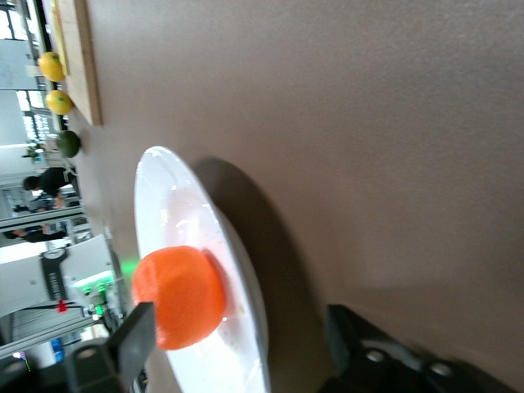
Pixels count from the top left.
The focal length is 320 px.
### Would the tool's pointing direction hit within 1 inch of the plate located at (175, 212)?
Nope

### How far in the gripper's pointing direction does the orange located at (175, 277) lie beyond the fingertips, in inches? Just the number.
1.6

### How should I move, left or right, to get my gripper in line with the orange located at (175, 277)?
left

### Robot self-check: advance 8 inches in gripper direction; still short of the plate?
Nope

